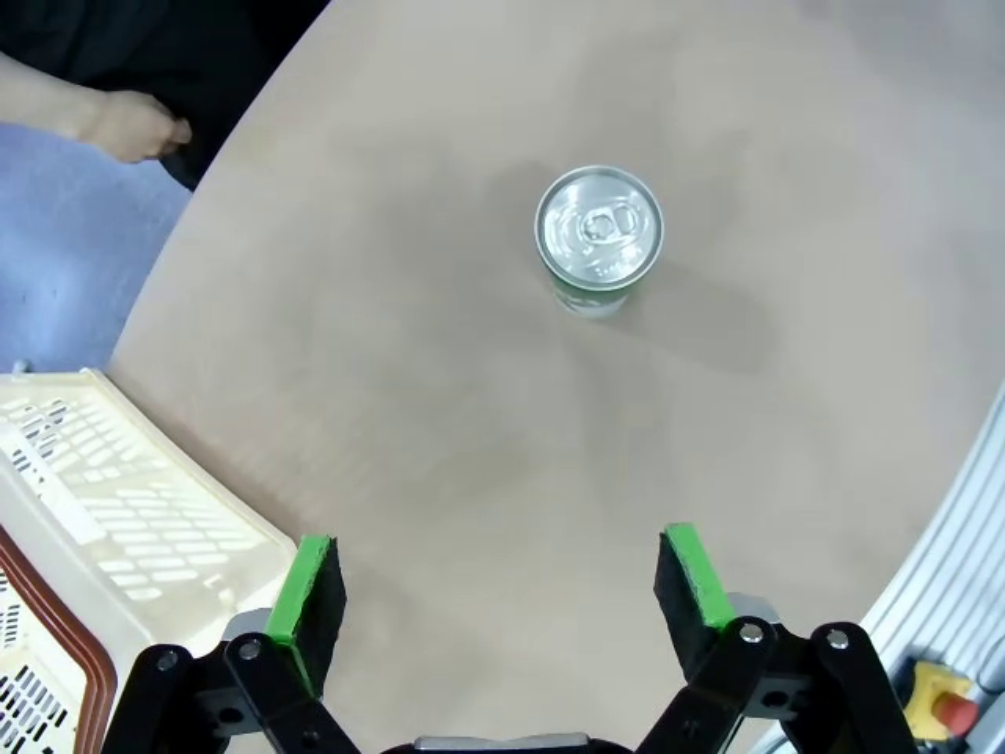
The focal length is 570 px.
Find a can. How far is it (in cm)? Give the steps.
Location: (599, 223)
Edges: (543, 197), (644, 275)
Size in the image = √((644 − 543)² + (275 − 197)²) = 128 px
True size ≈ 5.2 cm
Depth = focal length × true size ÷ size in the image = 570 × 5.2 ÷ 128 = 23.2 cm
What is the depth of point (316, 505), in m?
0.378
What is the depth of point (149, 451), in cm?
36.8
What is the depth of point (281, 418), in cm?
37.9
